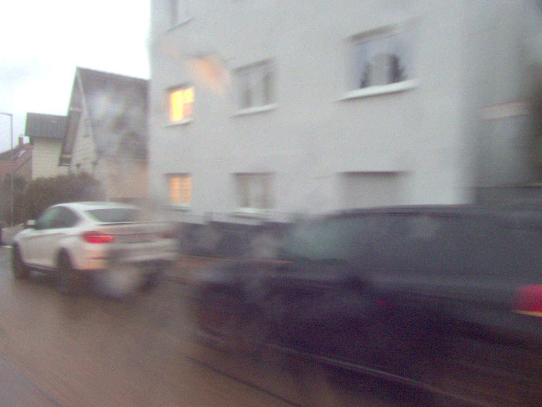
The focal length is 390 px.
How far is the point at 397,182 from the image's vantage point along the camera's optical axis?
7148mm

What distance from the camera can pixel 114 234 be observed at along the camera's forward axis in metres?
6.70

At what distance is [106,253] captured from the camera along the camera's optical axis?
21.6ft

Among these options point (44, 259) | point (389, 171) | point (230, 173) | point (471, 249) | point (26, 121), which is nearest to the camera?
point (471, 249)

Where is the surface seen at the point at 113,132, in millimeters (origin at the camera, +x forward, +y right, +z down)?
(19453, -7658, -3369)

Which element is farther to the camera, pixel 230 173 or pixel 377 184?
pixel 230 173

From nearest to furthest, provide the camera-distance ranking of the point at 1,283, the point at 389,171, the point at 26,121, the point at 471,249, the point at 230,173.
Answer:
the point at 471,249 → the point at 389,171 → the point at 1,283 → the point at 230,173 → the point at 26,121

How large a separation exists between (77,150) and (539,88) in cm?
2252

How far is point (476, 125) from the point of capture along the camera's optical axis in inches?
248

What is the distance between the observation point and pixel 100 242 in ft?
21.6

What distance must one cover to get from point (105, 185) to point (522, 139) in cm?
1677

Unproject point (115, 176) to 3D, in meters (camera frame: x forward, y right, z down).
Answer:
(18.66, -7.25, -1.23)

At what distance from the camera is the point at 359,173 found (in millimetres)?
7717

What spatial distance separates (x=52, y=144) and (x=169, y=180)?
2293 cm

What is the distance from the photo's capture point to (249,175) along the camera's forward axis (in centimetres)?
994

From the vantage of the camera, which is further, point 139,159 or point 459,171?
point 139,159

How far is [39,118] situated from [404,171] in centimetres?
3422

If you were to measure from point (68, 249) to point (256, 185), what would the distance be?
4524mm

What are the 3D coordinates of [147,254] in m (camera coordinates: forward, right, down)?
(7.01, -2.16, 0.86)

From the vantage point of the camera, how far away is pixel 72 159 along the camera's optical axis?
23174mm

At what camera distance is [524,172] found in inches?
352

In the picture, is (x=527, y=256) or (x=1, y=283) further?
(x=1, y=283)

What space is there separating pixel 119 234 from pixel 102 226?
11.8 inches
